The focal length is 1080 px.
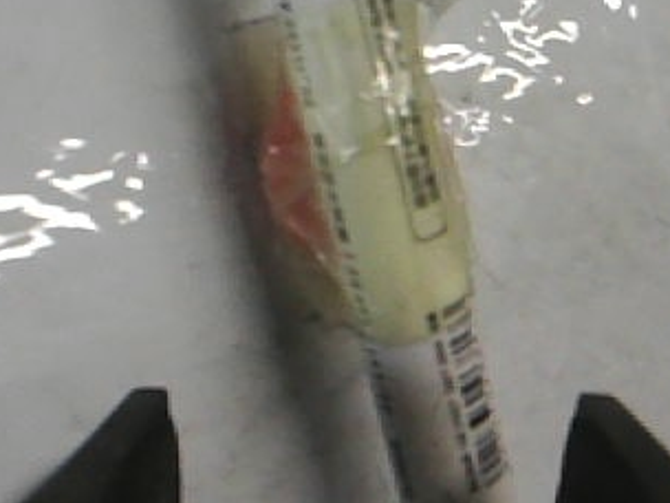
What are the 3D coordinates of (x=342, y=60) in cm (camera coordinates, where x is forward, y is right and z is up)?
(12.7, 0.1, 2.3)

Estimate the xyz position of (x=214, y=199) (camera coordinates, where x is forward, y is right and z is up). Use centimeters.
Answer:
(14.5, -1.6, 0.7)

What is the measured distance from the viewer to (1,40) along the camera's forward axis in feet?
0.424

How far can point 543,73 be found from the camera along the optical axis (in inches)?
7.01

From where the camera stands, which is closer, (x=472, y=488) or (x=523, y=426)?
(x=472, y=488)

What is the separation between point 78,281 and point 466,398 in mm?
50

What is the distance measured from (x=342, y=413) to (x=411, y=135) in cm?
4.7

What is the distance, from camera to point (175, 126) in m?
0.142

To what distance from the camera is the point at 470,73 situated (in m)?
0.169

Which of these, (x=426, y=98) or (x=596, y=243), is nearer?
(x=426, y=98)

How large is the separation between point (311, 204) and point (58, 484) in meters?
0.054

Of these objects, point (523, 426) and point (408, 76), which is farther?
point (523, 426)

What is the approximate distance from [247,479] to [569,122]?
0.261 feet

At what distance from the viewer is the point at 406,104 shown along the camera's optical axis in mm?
130

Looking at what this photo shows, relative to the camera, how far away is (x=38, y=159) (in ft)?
0.434

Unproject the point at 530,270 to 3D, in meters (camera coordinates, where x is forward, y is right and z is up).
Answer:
(0.178, 0.032, -0.003)

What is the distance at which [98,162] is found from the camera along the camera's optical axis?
13.6cm

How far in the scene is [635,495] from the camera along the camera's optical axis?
93mm

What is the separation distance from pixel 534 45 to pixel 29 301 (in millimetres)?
91

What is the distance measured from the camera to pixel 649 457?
0.099 meters

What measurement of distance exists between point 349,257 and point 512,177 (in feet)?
0.168
